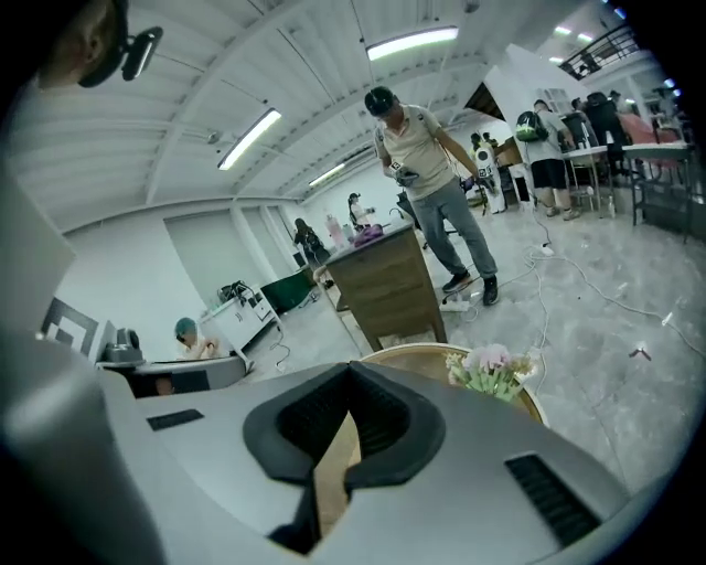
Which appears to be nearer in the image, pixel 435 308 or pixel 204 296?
pixel 435 308

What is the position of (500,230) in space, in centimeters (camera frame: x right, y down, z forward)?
(210.8, -68.6, 183.1)

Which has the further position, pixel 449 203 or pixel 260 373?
pixel 260 373

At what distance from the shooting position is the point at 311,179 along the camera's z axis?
4.42m

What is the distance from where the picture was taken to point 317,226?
213.31 inches

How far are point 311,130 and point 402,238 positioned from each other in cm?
288.9

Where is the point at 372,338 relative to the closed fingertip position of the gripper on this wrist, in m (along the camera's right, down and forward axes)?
(0.137, 0.311, 0.868)

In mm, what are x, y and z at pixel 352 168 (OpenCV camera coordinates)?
(43, -3309, 4450)

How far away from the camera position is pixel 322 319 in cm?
210.8

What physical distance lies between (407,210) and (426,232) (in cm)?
170.6

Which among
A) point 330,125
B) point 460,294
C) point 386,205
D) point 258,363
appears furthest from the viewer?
point 386,205

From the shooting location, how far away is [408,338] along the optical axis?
1096 millimetres

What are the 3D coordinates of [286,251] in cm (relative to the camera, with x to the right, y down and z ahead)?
(-171.7, -73.1, 420.9)

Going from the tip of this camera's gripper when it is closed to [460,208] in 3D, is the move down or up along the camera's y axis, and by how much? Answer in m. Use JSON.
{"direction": "up", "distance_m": 0.532}

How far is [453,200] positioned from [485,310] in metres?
0.78

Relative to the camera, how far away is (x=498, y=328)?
779 millimetres

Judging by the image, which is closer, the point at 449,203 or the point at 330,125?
the point at 449,203

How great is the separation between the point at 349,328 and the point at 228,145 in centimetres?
303.8

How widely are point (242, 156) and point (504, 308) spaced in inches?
152.54

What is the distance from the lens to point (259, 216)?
12.659 ft

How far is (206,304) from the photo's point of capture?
7.101ft

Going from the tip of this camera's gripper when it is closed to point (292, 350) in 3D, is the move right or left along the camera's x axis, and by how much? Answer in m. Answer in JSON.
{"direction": "left", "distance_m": 0.641}

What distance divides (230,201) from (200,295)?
2155mm

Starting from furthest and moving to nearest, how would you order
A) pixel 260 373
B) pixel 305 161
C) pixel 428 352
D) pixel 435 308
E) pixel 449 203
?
pixel 305 161, pixel 260 373, pixel 449 203, pixel 435 308, pixel 428 352

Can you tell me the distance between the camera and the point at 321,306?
2.58 metres

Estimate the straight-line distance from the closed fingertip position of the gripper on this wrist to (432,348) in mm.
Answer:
444

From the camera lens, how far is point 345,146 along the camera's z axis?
350.4cm
